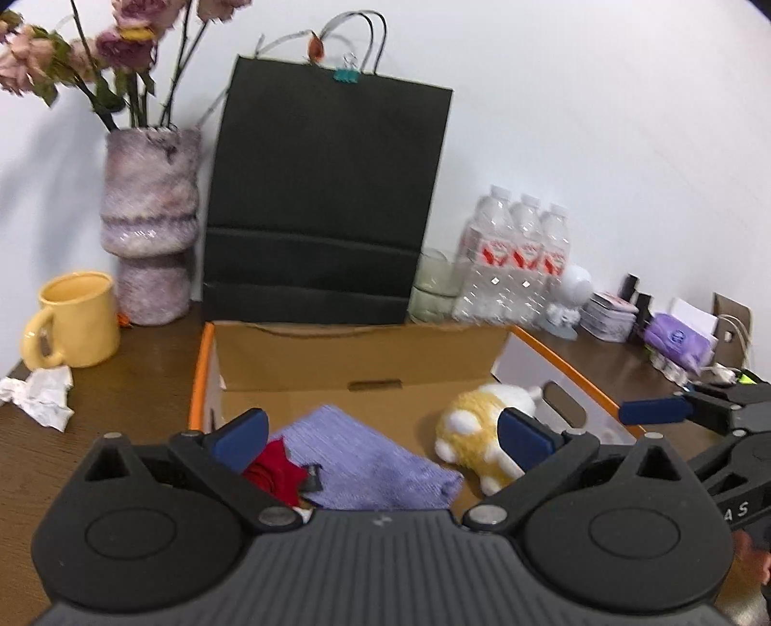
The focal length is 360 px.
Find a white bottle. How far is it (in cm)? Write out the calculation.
Position in the image: (483, 301)
Edges: (464, 251), (510, 257)
Span in pixels = sqrt((510 - 464)^2 + (257 - 251)^2) = 46 px
Physical span: about 7.2 cm
Distance = focal length * physical span / span in pixels = 360 * 7.2 / 46 = 56.3 cm
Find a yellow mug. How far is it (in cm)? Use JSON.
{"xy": [78, 316], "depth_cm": 25.9}
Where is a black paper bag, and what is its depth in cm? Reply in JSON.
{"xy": [325, 175], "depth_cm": 36.5}
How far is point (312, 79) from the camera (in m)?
0.320
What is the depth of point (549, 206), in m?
0.566
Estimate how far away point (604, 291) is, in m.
0.687
